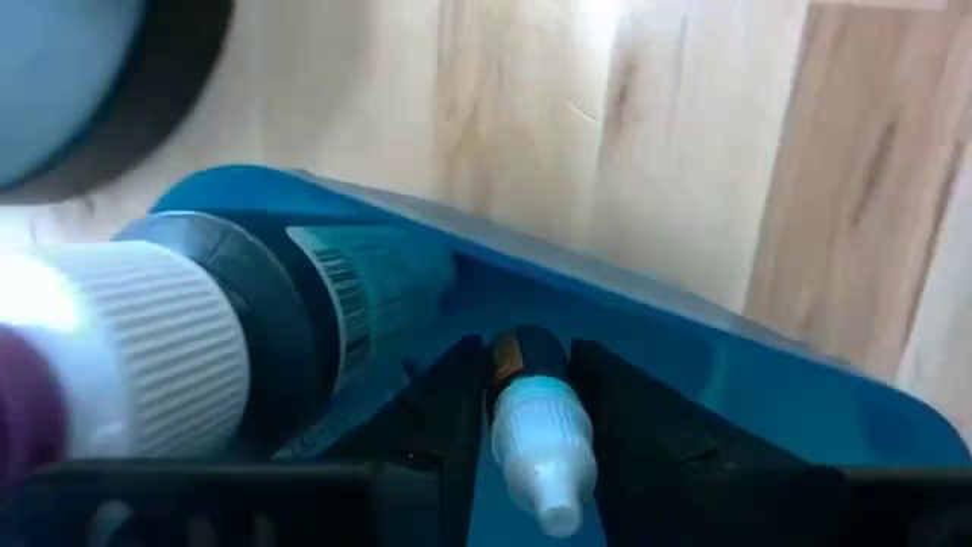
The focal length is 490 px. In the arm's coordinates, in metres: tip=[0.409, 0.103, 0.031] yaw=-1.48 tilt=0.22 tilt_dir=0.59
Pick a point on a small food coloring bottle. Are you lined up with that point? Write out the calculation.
Small food coloring bottle: pixel (535, 433)
Spot straight below the gripper: (534, 364)
Gap right in the image ≈ 0.001 m
Gap up in the image ≈ 0.001 m
Image right, in the arm's axes = (cos(yaw), sin(yaw)) = (cos(-1.48), sin(-1.48)) = (0.091, -0.996)
Image up, in the arm's axes = (-sin(yaw), cos(yaw)) = (0.996, 0.091)
Move = gap right × image right + gap up × image up = 0.001 × (0.091, -0.996) + 0.001 × (0.996, 0.091) = (0.001, -0.001) m
Goal = tip + move = (0.409, 0.103) + (0.001, -0.001) = (0.410, 0.102) m
Length of the move = √(0.001² + (-0.001)²) = 0.001 m
Lined up (within 0.02 m)? 0.001 < 0.02, so yes
